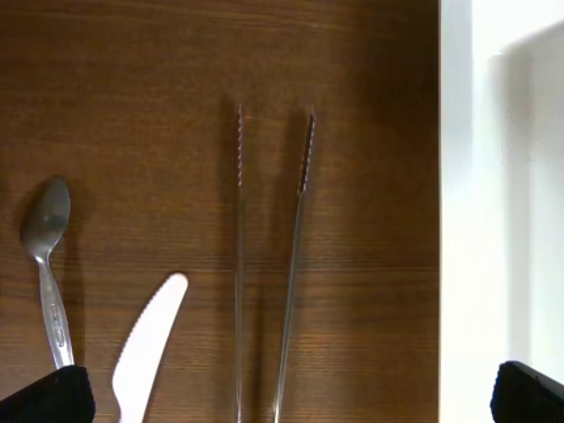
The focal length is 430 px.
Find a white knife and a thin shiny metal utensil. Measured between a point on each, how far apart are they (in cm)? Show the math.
White knife: pixel (139, 362), depth ≈ 23.7 cm
Thin shiny metal utensil: pixel (310, 132), depth ≈ 24.8 cm
Gap across the image ≈ 16.2 cm
Depth gap = 24.8 − 23.7 = 1.1 cm
Distance = √(gap across the image² + depth gap²) = √(16.2² + 1.1²) = 16.2 cm
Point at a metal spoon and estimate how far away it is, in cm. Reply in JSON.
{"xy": [46, 223], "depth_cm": 23.3}
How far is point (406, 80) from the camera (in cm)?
25.4
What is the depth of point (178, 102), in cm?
24.2
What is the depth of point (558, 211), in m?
0.238
